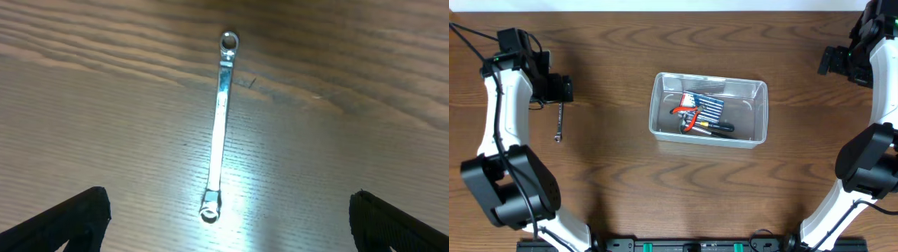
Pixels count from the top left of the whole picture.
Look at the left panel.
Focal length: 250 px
Along the gripper's pointing direction, the wrench located at (220, 122) lies ahead of the fingertips by 4.6 inches.
Measured sideways from the fingers, the position of the wrench located at (220, 122) is 0.3 inches left.
